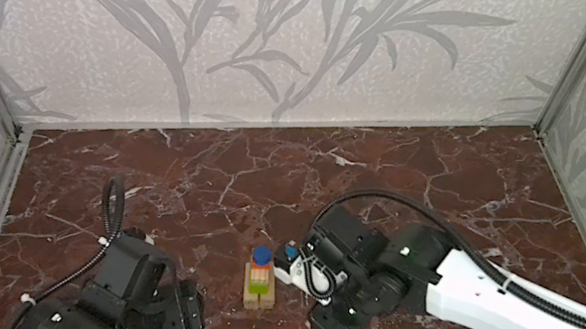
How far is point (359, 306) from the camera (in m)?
0.65
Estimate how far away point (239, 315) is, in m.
0.95
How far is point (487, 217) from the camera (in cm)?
109.2
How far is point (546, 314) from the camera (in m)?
0.48
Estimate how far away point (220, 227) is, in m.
1.08
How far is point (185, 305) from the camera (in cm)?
70.5
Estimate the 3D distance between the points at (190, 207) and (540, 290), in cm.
72.2
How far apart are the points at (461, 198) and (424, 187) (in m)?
0.07
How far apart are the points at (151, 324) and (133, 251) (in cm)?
12.0
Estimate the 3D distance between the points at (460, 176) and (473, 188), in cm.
3.7
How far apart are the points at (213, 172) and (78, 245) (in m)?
0.30
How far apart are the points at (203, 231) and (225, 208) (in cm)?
6.4
